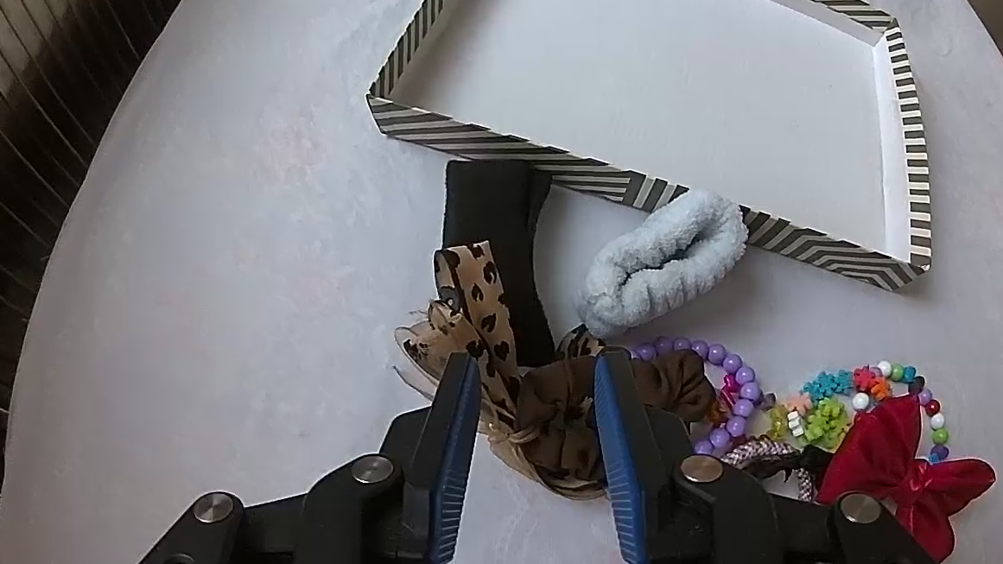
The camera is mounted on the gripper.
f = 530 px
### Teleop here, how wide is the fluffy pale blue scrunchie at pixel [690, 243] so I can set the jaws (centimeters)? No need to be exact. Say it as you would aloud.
Four centimetres.

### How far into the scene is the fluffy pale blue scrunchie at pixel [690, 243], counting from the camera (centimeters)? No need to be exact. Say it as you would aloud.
Twenty-four centimetres.

